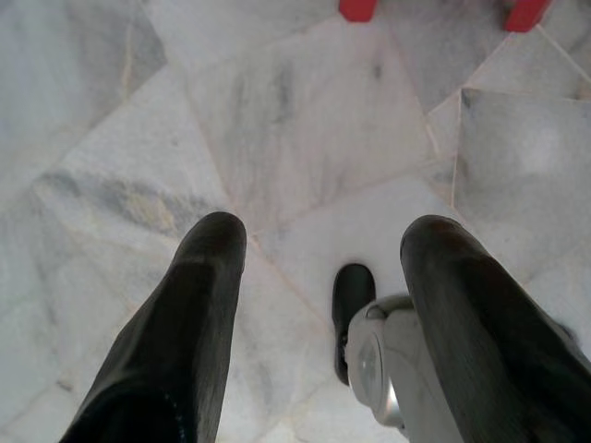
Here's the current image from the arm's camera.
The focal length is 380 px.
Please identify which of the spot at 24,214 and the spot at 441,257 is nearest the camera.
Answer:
the spot at 441,257
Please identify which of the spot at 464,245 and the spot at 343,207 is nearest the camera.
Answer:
the spot at 464,245
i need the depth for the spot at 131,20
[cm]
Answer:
69.5 cm
